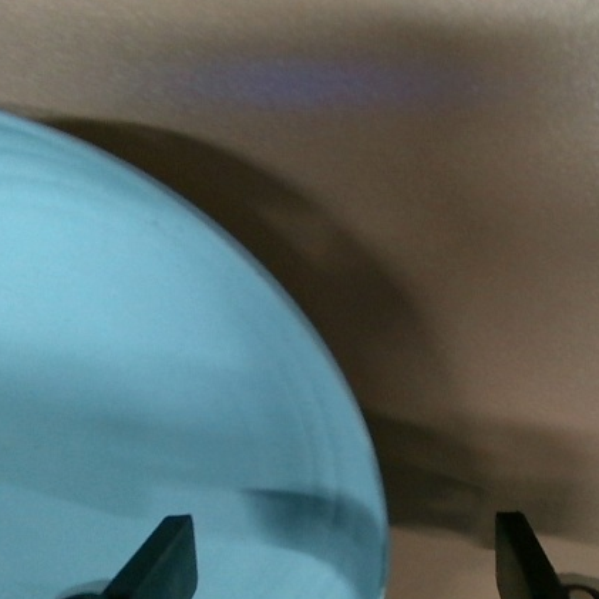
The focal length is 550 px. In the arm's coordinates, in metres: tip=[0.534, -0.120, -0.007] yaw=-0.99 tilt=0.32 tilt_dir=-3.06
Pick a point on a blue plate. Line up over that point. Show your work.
Blue plate: pixel (110, 379)
Going straight down, the gripper lands at: (347, 524)
Gap right in the picture: about -0.060 m
Gap up in the picture: about 0.049 m
Picture right, in the arm's axes = (cos(yaw), sin(yaw)) = (cos(-0.99), sin(-0.99)) = (0.549, -0.836)
Picture up, in the arm's axes = (-sin(yaw), cos(yaw)) = (0.836, 0.549)
Move = gap right * picture right + gap up * picture up = -0.060 * (0.549, -0.836) + 0.049 * (0.836, 0.549) = (0.008, 0.077) m
Goal = tip + move = (0.534, -0.120) + (0.008, 0.077) = (0.542, -0.043) m
Distance to move = sqrt(0.008^2 + 0.077^2) = 0.077 m
Lined up to begin with (within 0.02 m)? 0.077 >= 0.02, so no
